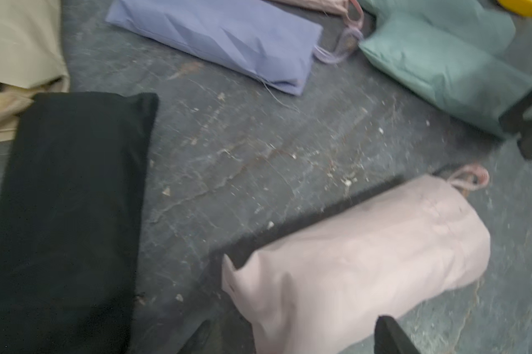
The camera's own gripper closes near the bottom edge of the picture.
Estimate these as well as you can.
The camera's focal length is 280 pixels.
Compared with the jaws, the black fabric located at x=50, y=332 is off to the left.
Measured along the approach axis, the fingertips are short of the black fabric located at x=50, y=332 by 0.8 inches.
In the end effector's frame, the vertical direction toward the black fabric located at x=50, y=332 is down.
